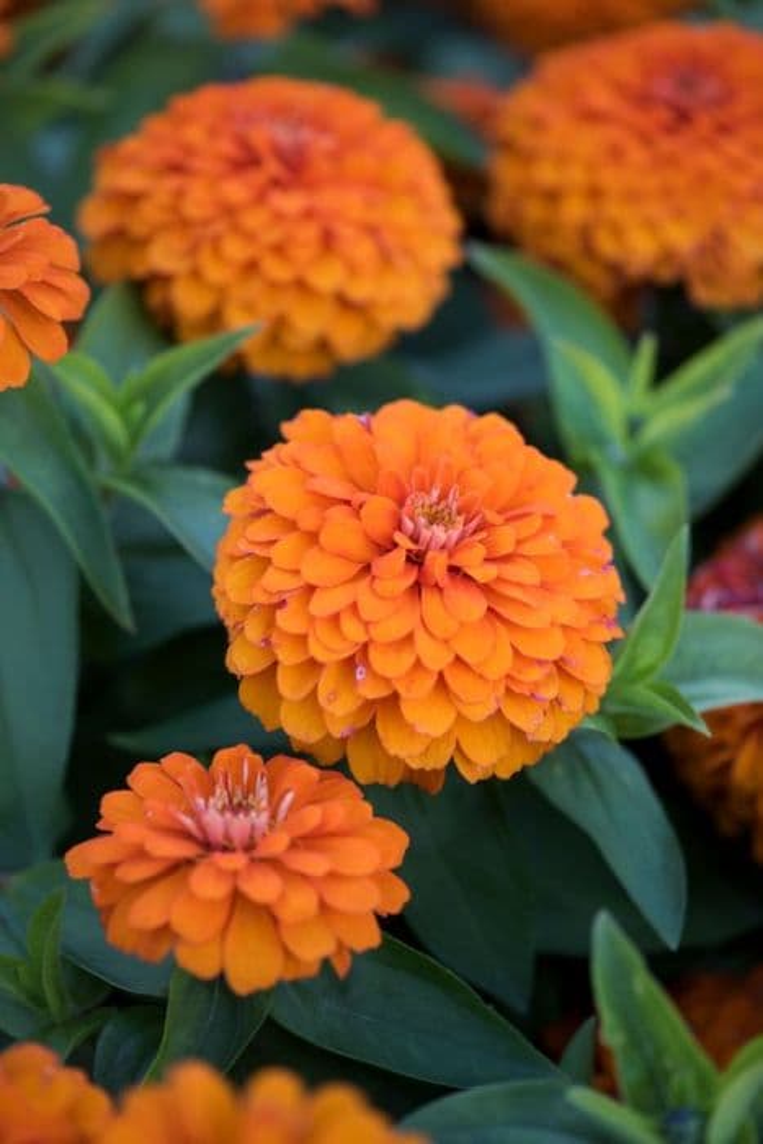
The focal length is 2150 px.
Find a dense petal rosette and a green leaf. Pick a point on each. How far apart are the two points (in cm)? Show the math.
Dense petal rosette: at (415, 592), depth: about 38.9 cm
Green leaf: at (407, 1020), depth: about 39.1 cm
Difference across the image: about 7.8 cm
Depth difference = 39.1 - 38.9 = 0.2 cm
Straight-line distance = sqrt(difference across the image^2 + depth difference^2) = sqrt(7.8^2 + 0.2^2) = 7.8 cm
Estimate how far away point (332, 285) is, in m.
0.491
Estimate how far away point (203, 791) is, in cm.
37.4
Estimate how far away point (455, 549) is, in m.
0.391
